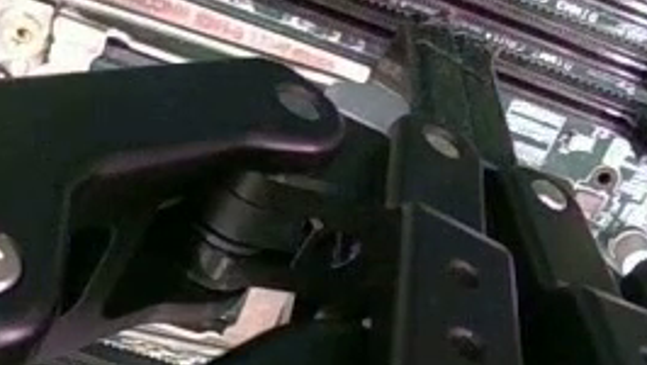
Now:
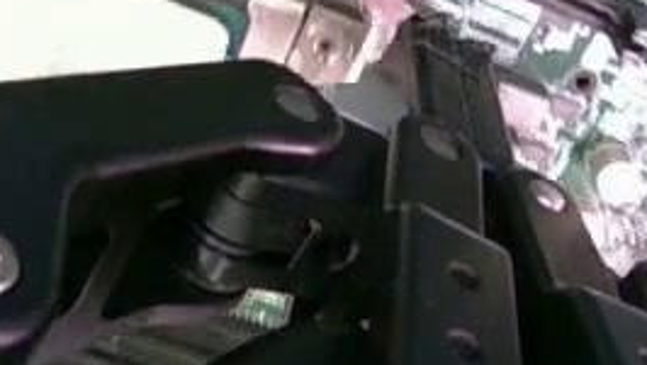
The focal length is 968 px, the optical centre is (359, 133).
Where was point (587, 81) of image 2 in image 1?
[608, 177]
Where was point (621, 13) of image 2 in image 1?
[637, 118]
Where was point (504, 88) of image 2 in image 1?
hidden
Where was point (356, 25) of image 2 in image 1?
hidden
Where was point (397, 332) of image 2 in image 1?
on the gripper
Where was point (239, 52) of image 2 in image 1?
hidden
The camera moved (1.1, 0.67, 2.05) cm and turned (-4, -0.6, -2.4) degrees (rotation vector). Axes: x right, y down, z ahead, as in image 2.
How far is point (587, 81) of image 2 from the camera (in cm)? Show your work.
In image 1: (608, 177)
Lens distortion: small
Corrected for the turn = (608, 177) rotated by (4, 0.6, 2.4) degrees = (618, 120)
Disparity in y = 120 - 81 = 39 px
Pixels from centre = 120 - 133 = -13 px
Depth = (focal length · move down - pixels from centre · move ahead) / disparity = (968 · 0.67 - (-13) · 2.05) / 39 = (648.56 - (-26.65)) / 39 = 675.21 / 39 = 17.3 cm
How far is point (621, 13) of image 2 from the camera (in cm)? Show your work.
In image 1: (637, 118)
Lens distortion: small
Corrected for the turn = (637, 118) rotated by (4, 0.6, 2.4) degrees = (651, 62)
Disparity in y = 62 - 13 = 49 px
Pixels from centre = 62 - 133 = -71 px
Depth = (focal length · move down - pixels from centre · move ahead) / disparity = (968 · 0.67 - (-71) · 2.05) / 49 = (648.56 - (-145.55)) / 49 = 794.11 / 49 = 16.2 cm
